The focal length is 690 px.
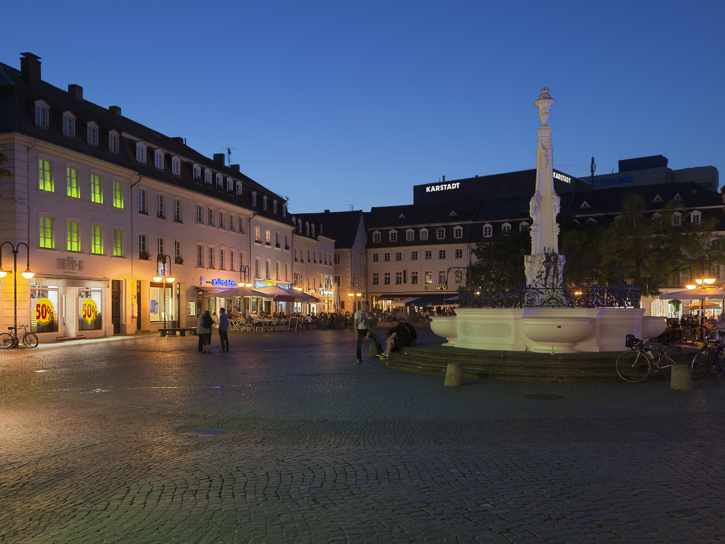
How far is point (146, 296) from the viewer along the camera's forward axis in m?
37.8

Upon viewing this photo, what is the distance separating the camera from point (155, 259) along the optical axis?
39.0m

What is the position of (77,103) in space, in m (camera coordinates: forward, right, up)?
(37.17, -15.35, 9.09)

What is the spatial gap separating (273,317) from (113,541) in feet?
135

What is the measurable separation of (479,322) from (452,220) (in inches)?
2409

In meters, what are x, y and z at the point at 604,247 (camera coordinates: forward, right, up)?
(42.80, 15.01, 1.51)

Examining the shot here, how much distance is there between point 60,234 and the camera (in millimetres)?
30934

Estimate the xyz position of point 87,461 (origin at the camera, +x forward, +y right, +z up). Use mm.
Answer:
(7316, -2911, -2004)

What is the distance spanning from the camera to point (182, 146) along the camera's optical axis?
50512mm

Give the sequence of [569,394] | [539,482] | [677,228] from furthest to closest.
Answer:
[677,228]
[569,394]
[539,482]

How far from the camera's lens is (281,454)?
765 cm

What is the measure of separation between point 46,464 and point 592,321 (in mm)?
12263

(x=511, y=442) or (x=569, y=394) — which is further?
(x=569, y=394)

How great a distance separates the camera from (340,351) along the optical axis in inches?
925

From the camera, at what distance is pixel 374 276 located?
7950 centimetres

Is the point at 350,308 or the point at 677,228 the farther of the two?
the point at 350,308

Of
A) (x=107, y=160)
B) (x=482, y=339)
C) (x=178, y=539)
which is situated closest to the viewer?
(x=178, y=539)

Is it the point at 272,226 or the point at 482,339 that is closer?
the point at 482,339

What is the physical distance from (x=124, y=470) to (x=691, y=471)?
218 inches

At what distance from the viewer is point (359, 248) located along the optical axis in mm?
77437

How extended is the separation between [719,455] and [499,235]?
5517 cm

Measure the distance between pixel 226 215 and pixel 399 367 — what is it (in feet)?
110

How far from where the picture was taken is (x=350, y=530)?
502cm
